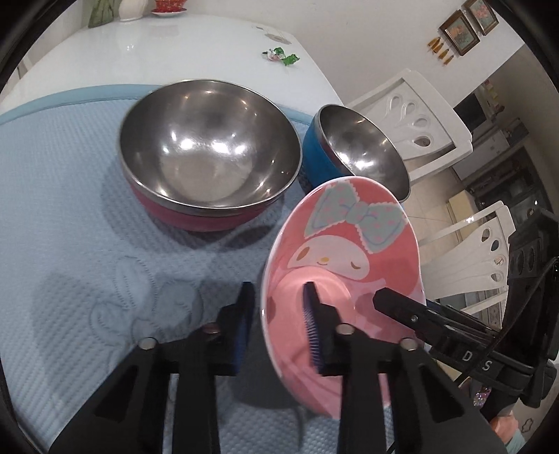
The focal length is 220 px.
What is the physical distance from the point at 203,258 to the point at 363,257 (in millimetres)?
124

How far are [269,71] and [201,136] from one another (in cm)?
26.7

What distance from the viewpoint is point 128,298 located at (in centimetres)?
11.2

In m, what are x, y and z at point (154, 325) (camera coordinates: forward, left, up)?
(0.114, 0.080, -0.060)

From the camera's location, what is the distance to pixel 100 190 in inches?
4.91

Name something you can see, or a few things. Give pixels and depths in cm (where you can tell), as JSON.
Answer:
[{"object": "white table", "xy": [157, 45]}, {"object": "pink cartoon plate", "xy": [349, 251], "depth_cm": 16.4}, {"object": "blue mat", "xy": [70, 265]}]

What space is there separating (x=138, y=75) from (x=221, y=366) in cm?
34.3

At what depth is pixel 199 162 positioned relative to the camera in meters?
0.168

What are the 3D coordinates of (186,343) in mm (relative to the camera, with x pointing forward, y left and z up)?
(67, 34, -41)

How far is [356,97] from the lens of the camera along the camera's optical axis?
2.734 feet

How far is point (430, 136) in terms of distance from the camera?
42.7 centimetres

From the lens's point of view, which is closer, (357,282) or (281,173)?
(281,173)

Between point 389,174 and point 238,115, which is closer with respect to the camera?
point 238,115

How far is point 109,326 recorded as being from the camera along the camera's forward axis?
0.099 meters

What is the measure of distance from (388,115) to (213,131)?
61.4 centimetres

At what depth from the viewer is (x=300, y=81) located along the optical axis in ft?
1.101

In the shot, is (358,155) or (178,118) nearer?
(178,118)

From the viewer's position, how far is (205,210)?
0.095m
